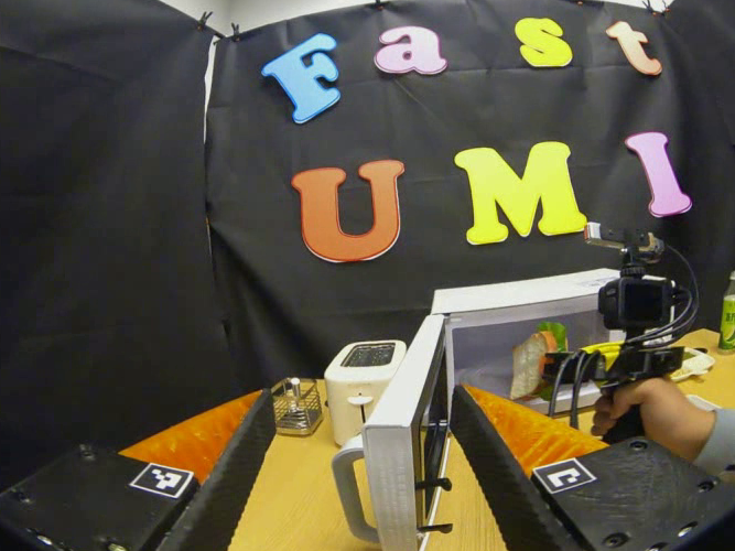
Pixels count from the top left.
Question: what is distance of the surface at (588, 132) to the camera
Answer: 756 mm

Question: what is distance of the open door @ (402, 441) to the camera
Answer: 181 mm

Question: what is distance of the toaster @ (358, 375) to the camera
Answer: 478 mm

Question: what is distance of the surface at (399, 173) to the camera
Answer: 870 mm

Question: what is distance of the surface at (281, 228) to the camera
Answer: 911 mm

Question: what is distance of the surface at (334, 15) to the camera
Answer: 865 mm

Question: Work out how far the surface at (261, 24) is from the camera's viewpoint.
Answer: 927 mm

